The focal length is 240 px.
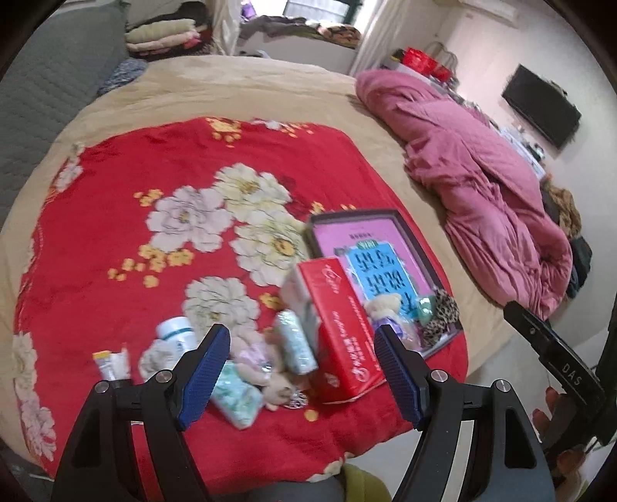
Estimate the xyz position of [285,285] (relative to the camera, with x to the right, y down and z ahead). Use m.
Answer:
(-0.026, 0.029, 0.326)

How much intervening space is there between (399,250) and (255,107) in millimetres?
657

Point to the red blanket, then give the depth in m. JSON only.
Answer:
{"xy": [116, 216], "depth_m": 0.341}

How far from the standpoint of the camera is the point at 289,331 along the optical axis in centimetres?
26.5

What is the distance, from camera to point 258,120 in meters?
0.59

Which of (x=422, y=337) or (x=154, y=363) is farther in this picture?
(x=422, y=337)

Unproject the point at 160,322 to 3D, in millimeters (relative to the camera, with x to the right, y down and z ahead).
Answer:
(-201, 81, 283)

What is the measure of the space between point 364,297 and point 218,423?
0.983 feet

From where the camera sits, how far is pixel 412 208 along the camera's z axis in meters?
0.60

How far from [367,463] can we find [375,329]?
692 millimetres

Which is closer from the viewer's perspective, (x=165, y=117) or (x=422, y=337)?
(x=422, y=337)

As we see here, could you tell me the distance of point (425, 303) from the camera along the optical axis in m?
0.38

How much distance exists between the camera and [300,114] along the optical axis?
72.5 centimetres

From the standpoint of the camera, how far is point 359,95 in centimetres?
94.9

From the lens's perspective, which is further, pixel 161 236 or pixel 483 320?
pixel 483 320

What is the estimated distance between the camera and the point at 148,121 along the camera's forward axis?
51.5 cm

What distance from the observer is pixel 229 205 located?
425 millimetres

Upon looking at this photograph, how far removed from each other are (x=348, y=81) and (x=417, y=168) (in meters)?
1.08
